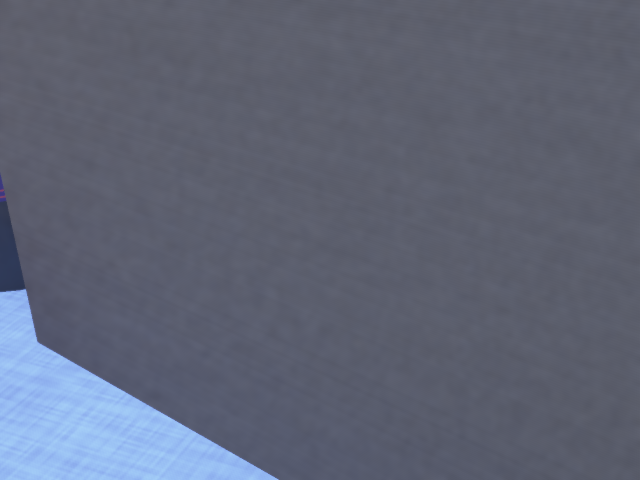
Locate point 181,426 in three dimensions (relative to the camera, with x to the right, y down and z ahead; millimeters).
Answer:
(-44, 60, 301)

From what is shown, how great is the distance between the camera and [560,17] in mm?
162

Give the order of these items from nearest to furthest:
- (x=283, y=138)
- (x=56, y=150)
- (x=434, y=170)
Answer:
(x=434, y=170), (x=283, y=138), (x=56, y=150)

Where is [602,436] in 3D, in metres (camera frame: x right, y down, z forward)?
(0.057, 0.040, 0.191)

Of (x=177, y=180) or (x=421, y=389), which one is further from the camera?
(x=177, y=180)

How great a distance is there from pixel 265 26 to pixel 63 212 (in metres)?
0.120

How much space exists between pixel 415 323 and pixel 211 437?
0.105 m

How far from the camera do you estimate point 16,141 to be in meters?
0.303

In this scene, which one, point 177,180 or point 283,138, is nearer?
point 283,138

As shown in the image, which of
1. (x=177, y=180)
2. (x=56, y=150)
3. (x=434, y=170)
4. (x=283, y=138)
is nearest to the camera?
(x=434, y=170)

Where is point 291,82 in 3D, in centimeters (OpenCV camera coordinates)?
(-0.6, -3.5, 21.1)

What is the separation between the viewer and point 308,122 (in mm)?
212

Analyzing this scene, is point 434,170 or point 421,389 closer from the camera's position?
point 434,170

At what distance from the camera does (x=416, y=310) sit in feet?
0.698

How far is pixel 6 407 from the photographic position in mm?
314

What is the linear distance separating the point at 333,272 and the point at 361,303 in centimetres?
1.0

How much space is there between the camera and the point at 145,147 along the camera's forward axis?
0.257m

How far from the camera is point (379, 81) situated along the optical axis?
19.4cm

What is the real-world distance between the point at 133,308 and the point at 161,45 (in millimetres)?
93

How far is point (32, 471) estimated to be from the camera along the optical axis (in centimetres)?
28.5

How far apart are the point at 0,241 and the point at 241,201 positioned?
0.566 feet

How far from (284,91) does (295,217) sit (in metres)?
0.032

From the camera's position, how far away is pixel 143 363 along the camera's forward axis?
0.303 m
